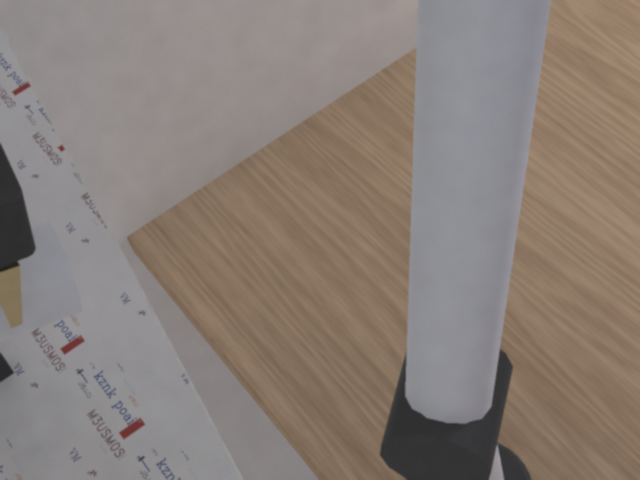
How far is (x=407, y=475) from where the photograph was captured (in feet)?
2.93

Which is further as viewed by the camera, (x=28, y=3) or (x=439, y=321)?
(x=28, y=3)

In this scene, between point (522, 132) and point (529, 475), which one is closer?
point (522, 132)

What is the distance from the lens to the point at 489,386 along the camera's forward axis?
0.83 metres

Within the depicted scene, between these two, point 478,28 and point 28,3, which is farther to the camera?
point 28,3

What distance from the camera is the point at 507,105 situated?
0.59 metres

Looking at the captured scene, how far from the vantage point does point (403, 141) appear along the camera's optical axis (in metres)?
1.27

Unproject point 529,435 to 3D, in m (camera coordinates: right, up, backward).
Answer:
(0.173, -0.161, -1.045)

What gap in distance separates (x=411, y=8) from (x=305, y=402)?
447mm

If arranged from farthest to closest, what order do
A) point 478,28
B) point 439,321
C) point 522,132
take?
point 439,321 → point 522,132 → point 478,28

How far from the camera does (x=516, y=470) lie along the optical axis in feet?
3.25

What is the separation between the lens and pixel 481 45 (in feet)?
1.82

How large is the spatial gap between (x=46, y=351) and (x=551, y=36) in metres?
1.15

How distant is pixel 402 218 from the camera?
121.3cm

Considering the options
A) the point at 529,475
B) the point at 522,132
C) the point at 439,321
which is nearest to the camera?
the point at 522,132

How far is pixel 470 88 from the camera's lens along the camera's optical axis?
1.896 ft

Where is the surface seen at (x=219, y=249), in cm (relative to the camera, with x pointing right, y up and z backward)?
(-9.8, -0.9, -123.5)

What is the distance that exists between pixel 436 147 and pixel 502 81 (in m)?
0.06

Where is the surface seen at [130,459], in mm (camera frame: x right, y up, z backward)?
(-294, -341, -1969)

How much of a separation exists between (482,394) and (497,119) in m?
0.28

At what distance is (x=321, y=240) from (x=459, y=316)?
1.610 ft

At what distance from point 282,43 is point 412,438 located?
0.52 m

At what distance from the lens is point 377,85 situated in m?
1.33
